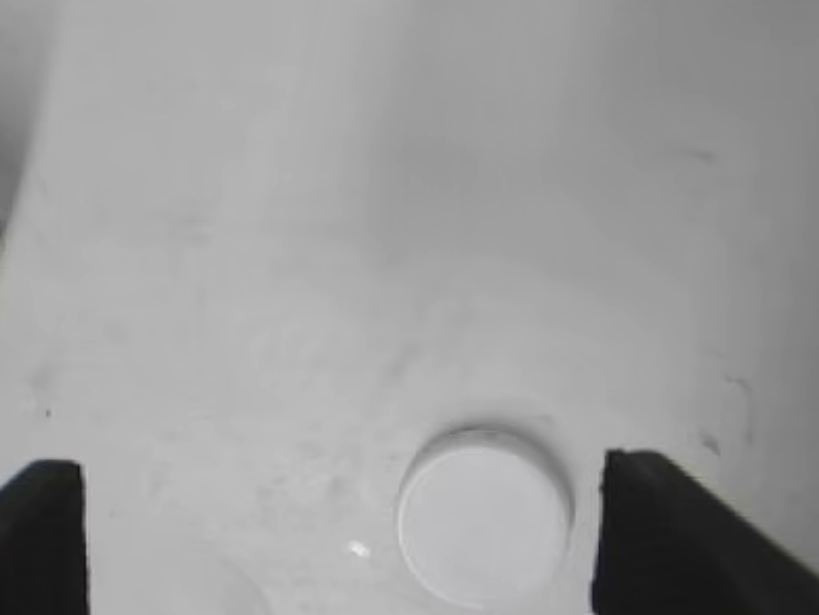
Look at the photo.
Prompt: i wonder if the cap at column 484, row 515 is wider than 20 millimeters
(Y/N)
Response: Y

Prompt: how far away is the cap at column 484, row 515 from the camera in this shot
Answer in mm.
Response: about 235 millimeters

